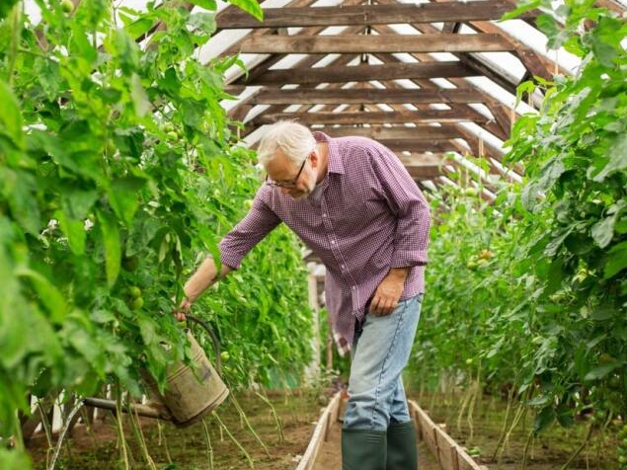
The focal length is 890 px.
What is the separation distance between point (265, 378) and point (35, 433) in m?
2.65

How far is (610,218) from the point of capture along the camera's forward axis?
195 centimetres

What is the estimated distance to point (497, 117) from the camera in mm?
9887

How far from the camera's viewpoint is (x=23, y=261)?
1.06 metres

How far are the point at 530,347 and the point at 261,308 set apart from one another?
1.18m

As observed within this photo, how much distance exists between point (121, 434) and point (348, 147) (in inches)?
50.5

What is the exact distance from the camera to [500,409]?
8.42m

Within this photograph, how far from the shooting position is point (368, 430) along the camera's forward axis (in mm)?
2980

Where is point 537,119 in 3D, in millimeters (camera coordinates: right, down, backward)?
(682, -350, -2716)

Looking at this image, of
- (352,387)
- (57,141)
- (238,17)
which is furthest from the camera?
(238,17)

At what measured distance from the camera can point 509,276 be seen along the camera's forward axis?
464 cm

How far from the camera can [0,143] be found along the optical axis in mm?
1135

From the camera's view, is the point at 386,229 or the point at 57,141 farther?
the point at 386,229

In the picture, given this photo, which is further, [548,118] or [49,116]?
[548,118]

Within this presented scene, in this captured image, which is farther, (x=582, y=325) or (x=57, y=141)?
(x=582, y=325)

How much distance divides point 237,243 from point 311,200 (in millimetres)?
309

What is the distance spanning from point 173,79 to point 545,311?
156cm

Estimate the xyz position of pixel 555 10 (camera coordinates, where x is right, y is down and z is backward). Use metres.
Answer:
(0.56, -0.52, -2.08)

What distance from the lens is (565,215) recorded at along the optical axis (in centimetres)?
245

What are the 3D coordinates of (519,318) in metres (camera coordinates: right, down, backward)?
(0.72, 0.29, -3.12)

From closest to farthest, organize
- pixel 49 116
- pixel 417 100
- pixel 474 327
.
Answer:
pixel 49 116
pixel 474 327
pixel 417 100

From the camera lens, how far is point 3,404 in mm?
1196

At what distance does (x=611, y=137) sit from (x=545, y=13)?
1.15ft
